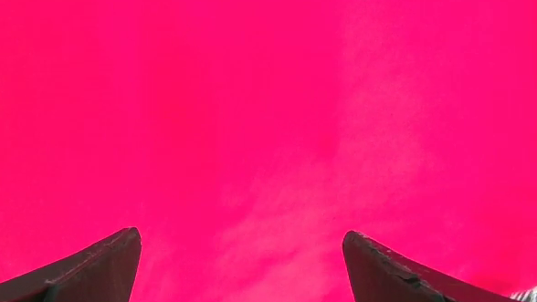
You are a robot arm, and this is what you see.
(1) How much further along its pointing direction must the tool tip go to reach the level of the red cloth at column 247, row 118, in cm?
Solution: about 14.4 cm
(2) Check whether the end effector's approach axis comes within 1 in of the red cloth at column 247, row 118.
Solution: no
